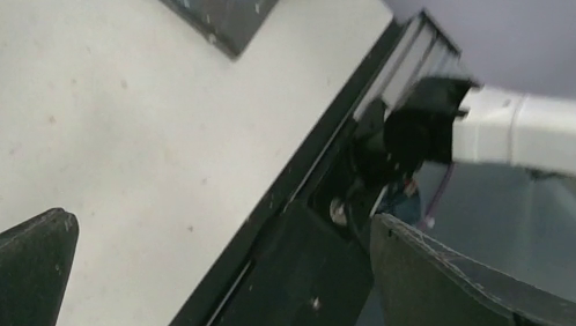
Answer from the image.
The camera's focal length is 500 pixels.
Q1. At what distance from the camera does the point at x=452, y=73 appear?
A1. About 78.7 centimetres.

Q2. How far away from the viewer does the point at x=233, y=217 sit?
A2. About 48.9 centimetres.

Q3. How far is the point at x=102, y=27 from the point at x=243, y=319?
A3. About 31.0 centimetres.

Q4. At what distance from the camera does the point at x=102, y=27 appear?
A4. About 47.0 centimetres.

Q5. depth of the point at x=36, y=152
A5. About 39.9 centimetres.

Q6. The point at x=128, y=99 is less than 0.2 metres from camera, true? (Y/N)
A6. N.

